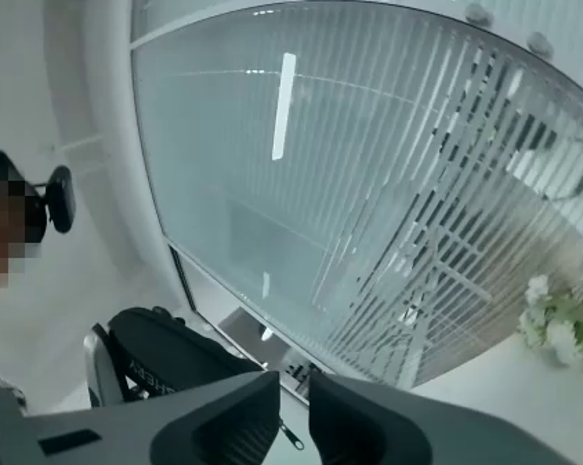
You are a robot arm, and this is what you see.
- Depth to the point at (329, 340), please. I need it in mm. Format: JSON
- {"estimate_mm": 711}
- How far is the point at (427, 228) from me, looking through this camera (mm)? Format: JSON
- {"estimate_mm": 377}
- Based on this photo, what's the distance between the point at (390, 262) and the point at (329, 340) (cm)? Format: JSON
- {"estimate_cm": 43.2}
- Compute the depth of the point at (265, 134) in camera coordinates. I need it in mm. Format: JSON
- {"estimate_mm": 513}
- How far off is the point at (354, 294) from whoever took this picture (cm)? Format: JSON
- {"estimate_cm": 55.6}
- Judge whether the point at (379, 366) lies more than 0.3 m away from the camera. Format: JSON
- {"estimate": true}
